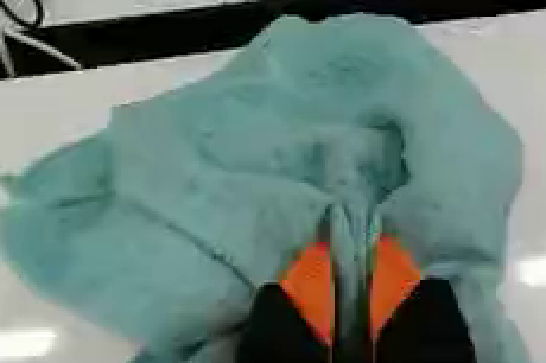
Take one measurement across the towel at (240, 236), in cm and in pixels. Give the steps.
Actual span ≈ 18.7 cm
Opposite edges: (28, 281), (518, 179)
Apparent span = √((518 - 28)² + (281 - 179)²) = 501 px
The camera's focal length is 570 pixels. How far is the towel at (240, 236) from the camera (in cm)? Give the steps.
Depth = focal length · actual span / apparent span = 570 · 18.7 / 501 = 21.3 cm
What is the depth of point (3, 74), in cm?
28.7
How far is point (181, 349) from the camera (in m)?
0.19
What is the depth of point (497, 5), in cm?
30.7
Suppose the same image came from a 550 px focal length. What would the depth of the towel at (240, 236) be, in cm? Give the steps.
Depth = focal length · actual span / apparent span = 550 · 18.7 / 501 = 20.5 cm
